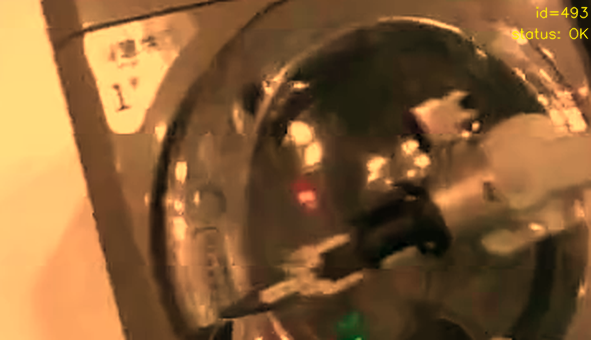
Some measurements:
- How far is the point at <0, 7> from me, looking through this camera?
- 1.422 meters
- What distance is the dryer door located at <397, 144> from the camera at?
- 0.653 meters
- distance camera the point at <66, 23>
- 0.638 meters
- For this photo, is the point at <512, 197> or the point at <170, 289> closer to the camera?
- the point at <512, 197>
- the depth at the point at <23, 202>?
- 1.329 meters
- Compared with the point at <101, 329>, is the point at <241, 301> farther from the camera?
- no
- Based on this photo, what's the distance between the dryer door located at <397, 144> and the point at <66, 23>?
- 0.404 meters
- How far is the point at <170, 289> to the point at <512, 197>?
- 0.363 meters
